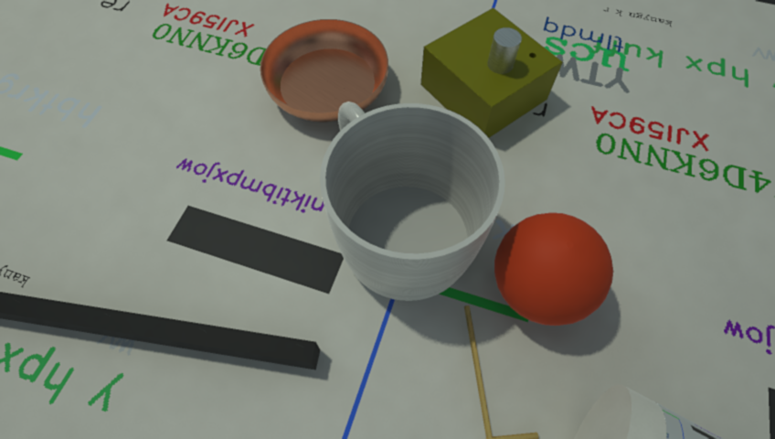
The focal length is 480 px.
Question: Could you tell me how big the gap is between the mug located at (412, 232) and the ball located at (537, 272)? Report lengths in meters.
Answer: 0.009

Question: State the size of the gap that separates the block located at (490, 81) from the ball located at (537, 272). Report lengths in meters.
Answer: 0.083

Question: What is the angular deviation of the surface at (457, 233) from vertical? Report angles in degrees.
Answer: 90

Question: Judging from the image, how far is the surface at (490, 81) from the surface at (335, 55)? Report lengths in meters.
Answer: 0.133

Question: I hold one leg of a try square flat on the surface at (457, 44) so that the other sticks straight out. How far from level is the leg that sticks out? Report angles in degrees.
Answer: 90

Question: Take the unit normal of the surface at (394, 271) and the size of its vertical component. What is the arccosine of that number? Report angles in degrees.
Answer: 89

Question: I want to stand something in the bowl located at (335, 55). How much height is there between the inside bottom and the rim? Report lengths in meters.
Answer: 0.020

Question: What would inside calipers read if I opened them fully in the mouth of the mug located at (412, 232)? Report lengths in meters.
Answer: 0.090

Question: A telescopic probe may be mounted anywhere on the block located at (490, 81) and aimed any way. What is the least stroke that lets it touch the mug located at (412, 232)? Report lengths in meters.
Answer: 0.051

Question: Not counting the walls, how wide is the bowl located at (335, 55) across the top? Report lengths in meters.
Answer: 0.094

